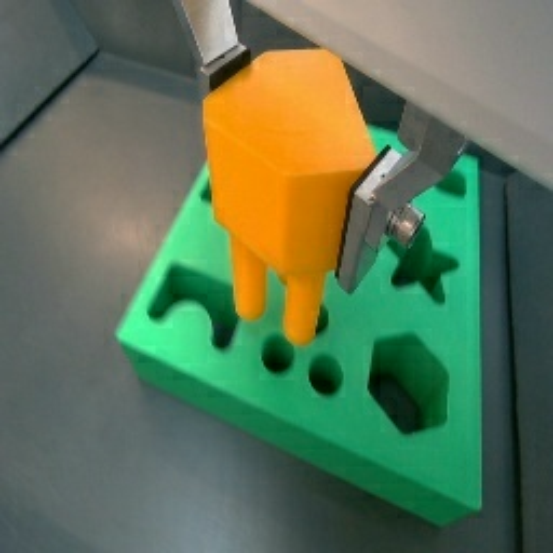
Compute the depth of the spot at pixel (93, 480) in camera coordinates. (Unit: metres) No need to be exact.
About 0.23 metres.
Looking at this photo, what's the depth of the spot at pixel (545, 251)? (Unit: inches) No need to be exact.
About 11 inches.
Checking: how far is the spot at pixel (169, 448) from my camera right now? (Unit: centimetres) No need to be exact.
About 24 centimetres.
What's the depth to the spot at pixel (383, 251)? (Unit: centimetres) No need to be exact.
About 25 centimetres.
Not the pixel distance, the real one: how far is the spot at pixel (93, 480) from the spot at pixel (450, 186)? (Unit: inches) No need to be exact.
About 13 inches.
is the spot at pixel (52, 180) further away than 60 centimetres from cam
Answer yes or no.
No.
